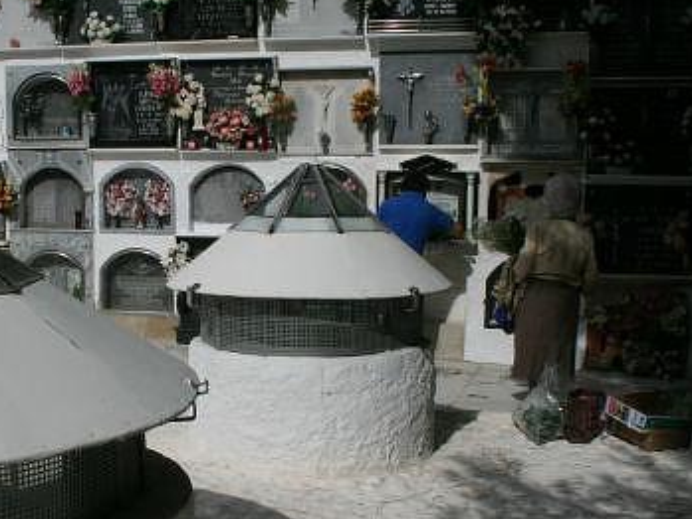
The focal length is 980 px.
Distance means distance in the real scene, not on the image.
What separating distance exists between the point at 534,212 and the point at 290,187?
3942 millimetres

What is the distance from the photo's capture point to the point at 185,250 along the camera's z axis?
12.0 metres

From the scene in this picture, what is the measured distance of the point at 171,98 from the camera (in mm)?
11846

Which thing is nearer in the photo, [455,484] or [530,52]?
[455,484]

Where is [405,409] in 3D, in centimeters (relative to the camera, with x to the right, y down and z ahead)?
(40, 101, 673)

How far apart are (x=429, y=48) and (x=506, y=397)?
425cm

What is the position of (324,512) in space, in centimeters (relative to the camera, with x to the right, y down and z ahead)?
(-13, 150, 586)

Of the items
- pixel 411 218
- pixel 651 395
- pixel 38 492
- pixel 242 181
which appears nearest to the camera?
pixel 38 492

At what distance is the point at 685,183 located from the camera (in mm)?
10568

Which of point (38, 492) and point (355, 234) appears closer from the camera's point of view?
point (38, 492)

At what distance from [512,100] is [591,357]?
9.58 ft

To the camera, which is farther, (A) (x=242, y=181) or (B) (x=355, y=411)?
(A) (x=242, y=181)

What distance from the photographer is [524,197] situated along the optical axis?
1091 centimetres

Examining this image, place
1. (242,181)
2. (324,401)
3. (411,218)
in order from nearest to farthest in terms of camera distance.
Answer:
1. (324,401)
2. (411,218)
3. (242,181)

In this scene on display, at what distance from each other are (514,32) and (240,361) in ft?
19.1

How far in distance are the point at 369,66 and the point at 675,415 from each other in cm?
571

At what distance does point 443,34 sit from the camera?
11.2 m

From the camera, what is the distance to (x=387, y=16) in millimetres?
11407

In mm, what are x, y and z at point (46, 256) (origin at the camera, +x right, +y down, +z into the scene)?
(-3941, -40, 12657)

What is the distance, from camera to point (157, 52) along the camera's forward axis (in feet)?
40.0

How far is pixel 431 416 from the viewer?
7086mm

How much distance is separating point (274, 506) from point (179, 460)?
103 centimetres

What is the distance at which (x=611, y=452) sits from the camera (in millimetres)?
7308
